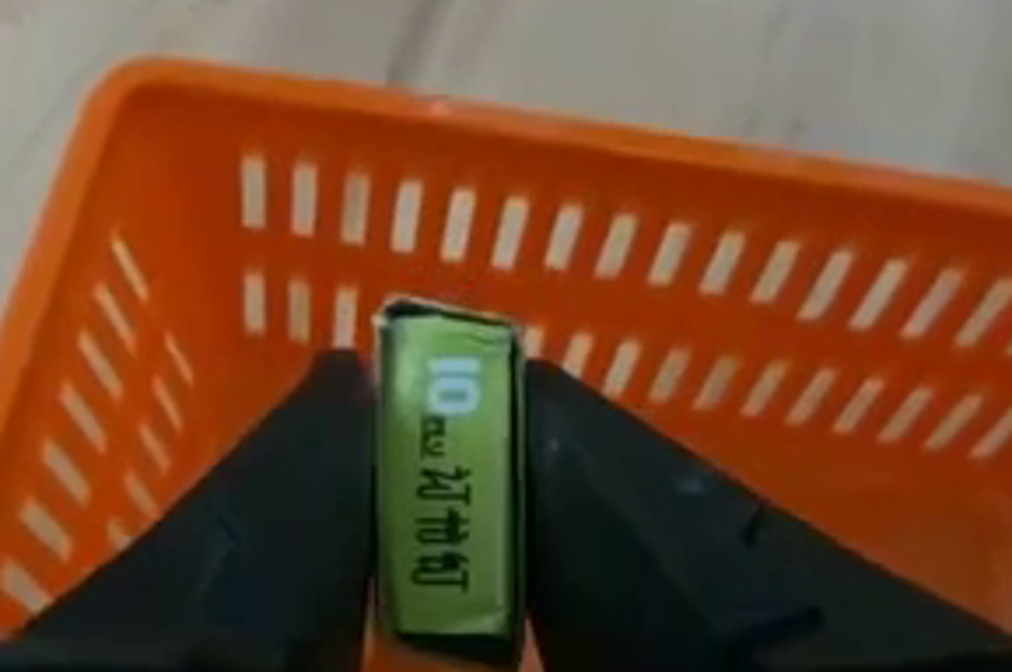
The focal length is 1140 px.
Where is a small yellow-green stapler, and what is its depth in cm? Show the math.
Location: (442, 477)
Edge pixels: (449, 309), (449, 656)
Size in pixels = 656 − 309 = 347 px
True size ≈ 2.7 cm
Depth = focal length × true size / size in pixels = 1140 × 2.7 / 347 = 8.9 cm
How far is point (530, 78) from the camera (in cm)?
22.2
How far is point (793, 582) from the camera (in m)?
0.06
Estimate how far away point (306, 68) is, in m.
0.22
